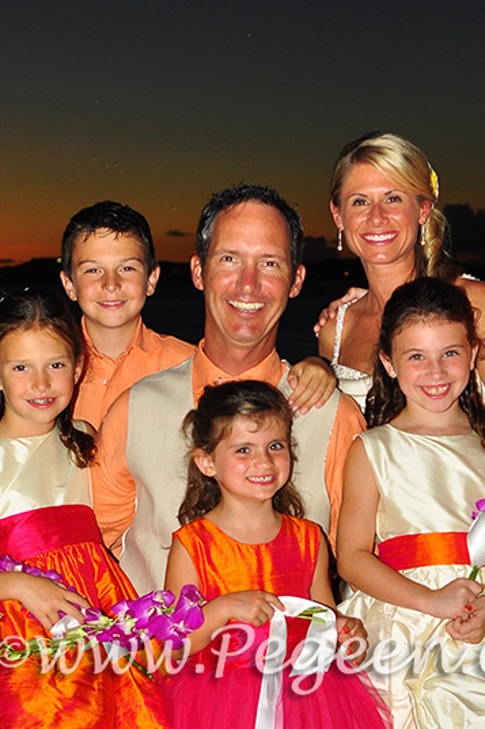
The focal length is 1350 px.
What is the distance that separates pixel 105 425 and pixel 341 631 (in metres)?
1.05

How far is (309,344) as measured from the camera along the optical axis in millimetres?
33207

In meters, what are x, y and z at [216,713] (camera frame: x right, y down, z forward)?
(-0.07, 0.96, 3.66)

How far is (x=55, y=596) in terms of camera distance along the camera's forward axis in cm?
383

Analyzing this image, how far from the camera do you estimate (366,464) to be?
3.99 meters

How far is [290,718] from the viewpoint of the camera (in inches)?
143

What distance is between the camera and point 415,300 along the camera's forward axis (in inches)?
157

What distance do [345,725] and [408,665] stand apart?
0.31 metres

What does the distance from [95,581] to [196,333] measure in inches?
1319

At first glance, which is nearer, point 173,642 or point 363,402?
point 173,642

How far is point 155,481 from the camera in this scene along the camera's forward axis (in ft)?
13.6

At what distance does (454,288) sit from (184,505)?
104 cm

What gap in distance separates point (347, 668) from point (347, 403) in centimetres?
84

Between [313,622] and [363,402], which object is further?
[363,402]

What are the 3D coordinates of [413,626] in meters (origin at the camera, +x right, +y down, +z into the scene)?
(0.50, 0.77, 3.90)

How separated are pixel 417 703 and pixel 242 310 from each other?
4.14 ft

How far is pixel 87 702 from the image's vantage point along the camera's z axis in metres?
3.80

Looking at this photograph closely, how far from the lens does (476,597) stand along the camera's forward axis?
3762 millimetres

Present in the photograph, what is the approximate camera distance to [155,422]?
13.7 ft

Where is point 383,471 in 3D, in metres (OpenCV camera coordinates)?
(0.42, 0.32, 3.98)
